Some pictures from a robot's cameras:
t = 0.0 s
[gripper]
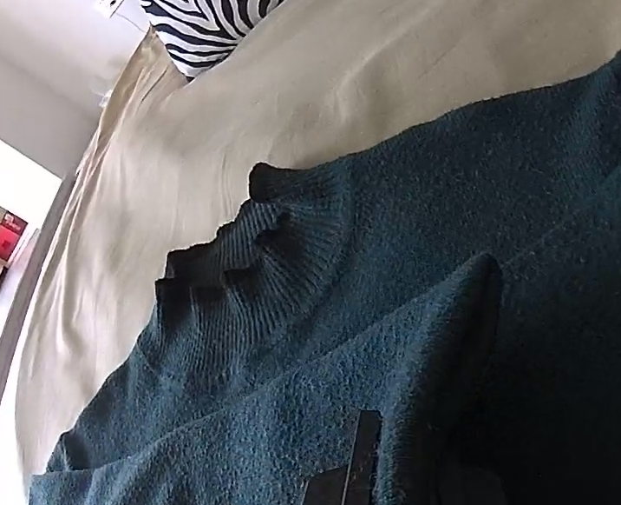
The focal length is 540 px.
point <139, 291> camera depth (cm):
39.4
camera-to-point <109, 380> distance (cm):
33.7
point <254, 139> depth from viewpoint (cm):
36.8
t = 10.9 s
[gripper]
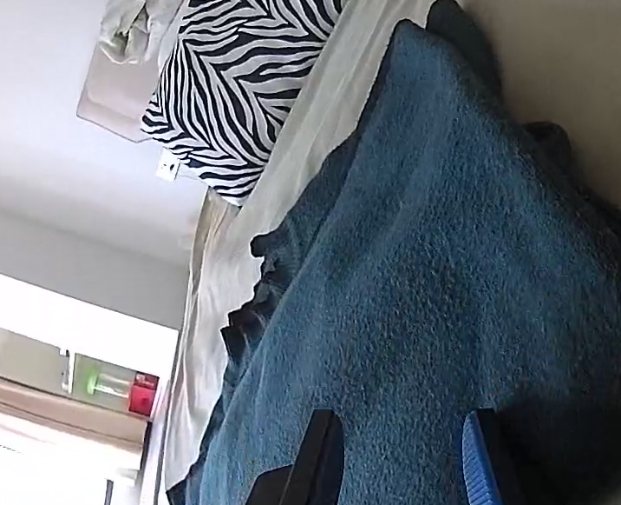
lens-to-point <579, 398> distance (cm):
9.0
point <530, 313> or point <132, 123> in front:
point <530, 313>
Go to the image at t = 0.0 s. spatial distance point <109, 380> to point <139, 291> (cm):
8.0
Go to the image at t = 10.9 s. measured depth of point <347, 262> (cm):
24.1
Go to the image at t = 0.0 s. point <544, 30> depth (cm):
20.2
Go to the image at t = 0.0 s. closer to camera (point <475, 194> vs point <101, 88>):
point <475, 194>
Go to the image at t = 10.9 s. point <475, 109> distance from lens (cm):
16.0
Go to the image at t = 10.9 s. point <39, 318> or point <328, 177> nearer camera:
point <328, 177>
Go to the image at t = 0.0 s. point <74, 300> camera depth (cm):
55.0
